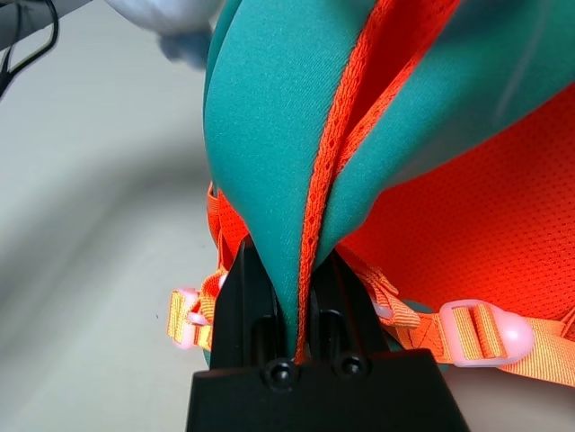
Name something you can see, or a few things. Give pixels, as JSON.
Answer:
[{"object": "orange webbing strap", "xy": [432, 335]}, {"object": "pink buckle", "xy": [503, 335]}]

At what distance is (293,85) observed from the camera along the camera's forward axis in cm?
7.7

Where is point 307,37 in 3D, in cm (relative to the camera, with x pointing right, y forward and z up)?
(0.5, 7.4, 3.8)

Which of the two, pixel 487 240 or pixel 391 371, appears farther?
pixel 487 240

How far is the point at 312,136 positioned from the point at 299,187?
1.2cm

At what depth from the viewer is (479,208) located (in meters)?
0.15

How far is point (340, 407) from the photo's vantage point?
61mm

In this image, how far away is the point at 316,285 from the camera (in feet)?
0.30

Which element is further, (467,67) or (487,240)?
(487,240)

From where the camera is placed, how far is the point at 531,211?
0.14 metres

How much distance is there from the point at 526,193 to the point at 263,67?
0.12 m

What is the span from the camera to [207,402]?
63 millimetres

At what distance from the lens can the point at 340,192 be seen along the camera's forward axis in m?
0.08

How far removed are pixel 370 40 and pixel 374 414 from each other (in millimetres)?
70

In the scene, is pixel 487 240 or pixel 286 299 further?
pixel 487 240

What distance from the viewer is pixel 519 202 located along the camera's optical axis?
141mm

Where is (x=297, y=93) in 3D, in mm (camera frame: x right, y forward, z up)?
(3, 77, 27)
